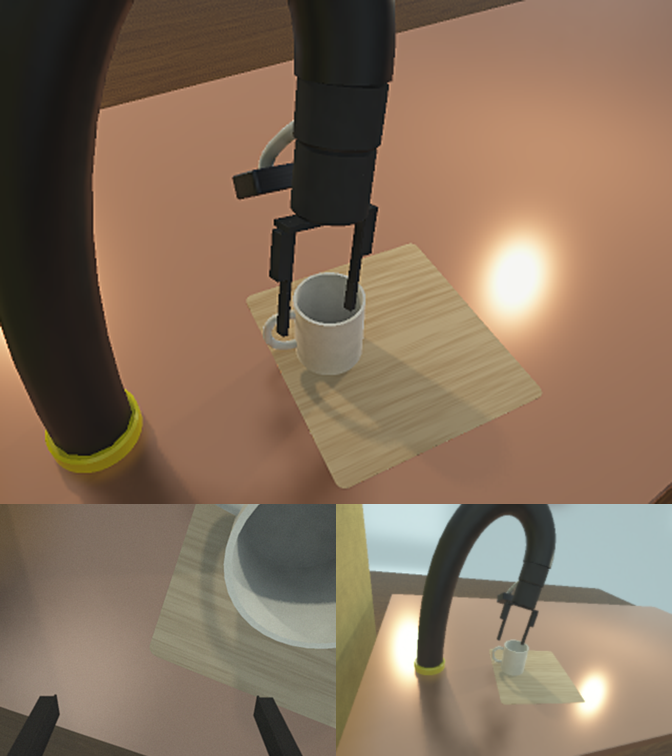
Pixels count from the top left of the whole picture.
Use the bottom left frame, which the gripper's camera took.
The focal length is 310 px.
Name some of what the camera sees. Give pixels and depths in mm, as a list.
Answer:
- mug [306,545]: 194 mm

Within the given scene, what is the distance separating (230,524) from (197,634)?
0.311ft

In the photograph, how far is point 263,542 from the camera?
0.657 feet

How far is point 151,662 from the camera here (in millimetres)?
295

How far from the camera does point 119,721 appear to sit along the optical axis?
36.3 centimetres

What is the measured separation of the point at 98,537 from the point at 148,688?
15.7cm

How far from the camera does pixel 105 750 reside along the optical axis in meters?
2.03

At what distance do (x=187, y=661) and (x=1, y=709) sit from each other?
217.4cm

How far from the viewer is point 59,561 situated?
25.5 centimetres

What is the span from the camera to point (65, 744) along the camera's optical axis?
2.12 metres

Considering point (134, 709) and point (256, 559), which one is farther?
point (134, 709)

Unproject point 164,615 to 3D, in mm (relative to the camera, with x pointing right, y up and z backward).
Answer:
(-2, 12, -259)

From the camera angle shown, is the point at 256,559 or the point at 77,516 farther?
the point at 77,516

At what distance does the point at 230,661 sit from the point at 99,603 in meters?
0.12

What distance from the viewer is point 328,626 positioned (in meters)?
0.15

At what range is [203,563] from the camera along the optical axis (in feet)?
0.73

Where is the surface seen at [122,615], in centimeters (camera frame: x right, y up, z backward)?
(-4.0, 1.3, -27.1)
